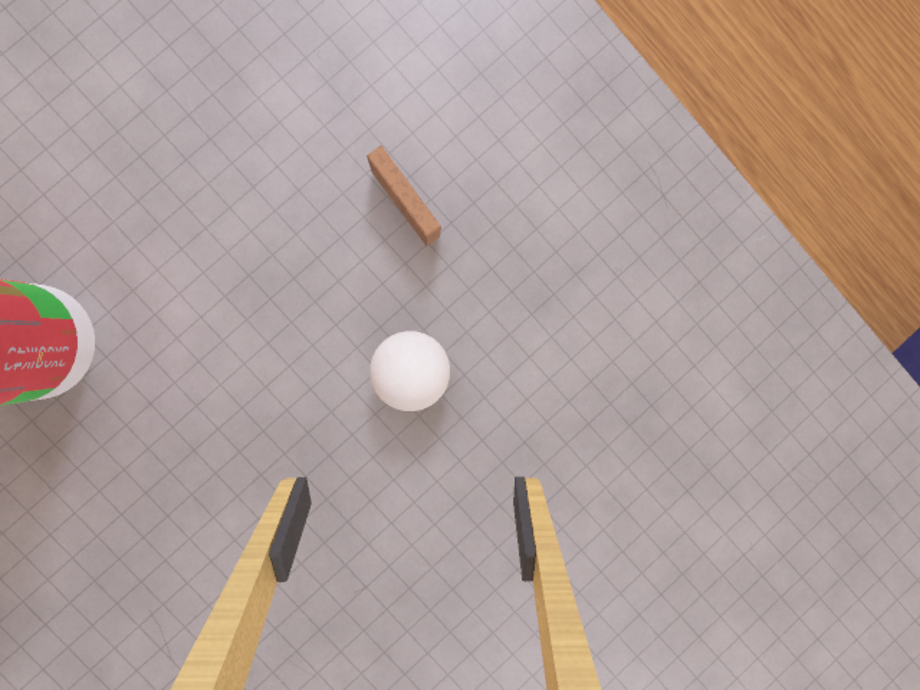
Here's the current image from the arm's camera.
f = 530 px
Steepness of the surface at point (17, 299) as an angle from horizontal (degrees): 90
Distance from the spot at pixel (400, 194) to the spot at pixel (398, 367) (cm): 9.0
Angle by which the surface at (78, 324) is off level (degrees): 89
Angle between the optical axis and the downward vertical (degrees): 4
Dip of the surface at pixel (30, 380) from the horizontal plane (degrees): 90
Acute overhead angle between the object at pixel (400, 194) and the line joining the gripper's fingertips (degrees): 53
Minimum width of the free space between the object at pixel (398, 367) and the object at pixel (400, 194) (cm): 4.9
